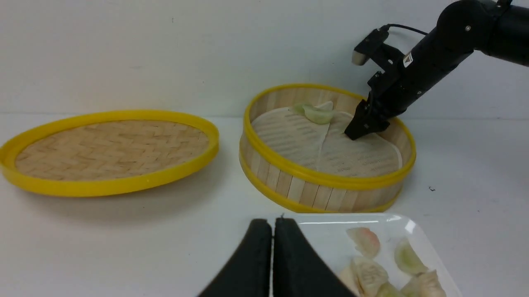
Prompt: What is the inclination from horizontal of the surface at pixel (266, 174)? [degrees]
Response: 87 degrees.

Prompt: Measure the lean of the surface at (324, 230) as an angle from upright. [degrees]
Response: 71 degrees.

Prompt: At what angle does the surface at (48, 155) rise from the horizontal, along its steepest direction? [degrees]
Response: 15 degrees.

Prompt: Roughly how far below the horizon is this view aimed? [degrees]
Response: 35 degrees.

